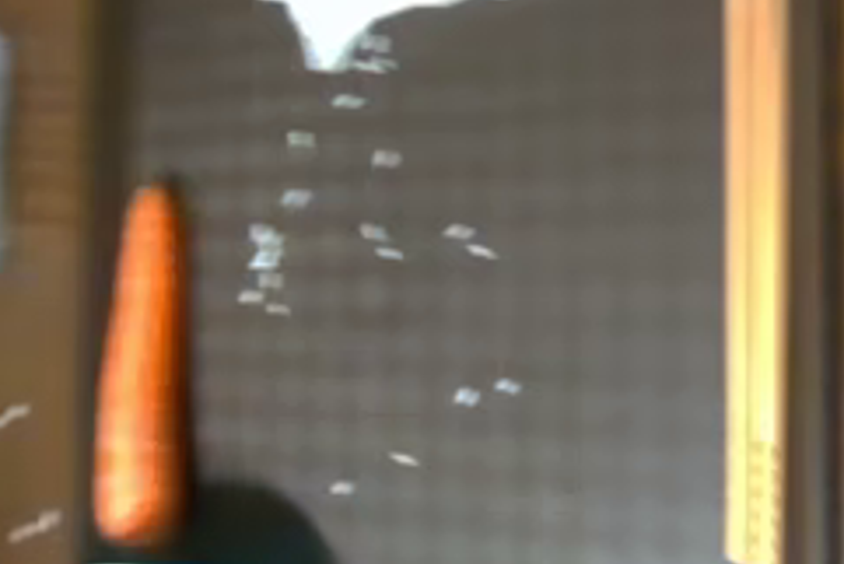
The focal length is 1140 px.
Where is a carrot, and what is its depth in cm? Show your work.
Pixel: (145, 359)
Edge pixels: (141, 187), (141, 544)
Size in the image = 544 − 187 = 357 px
Physical size ≈ 13.6 cm
Distance = focal length × physical size / size in the image = 1140 × 13.6 / 357 = 43.4 cm
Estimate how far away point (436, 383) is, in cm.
40.1
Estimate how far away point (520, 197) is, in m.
0.392
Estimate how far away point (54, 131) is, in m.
0.486
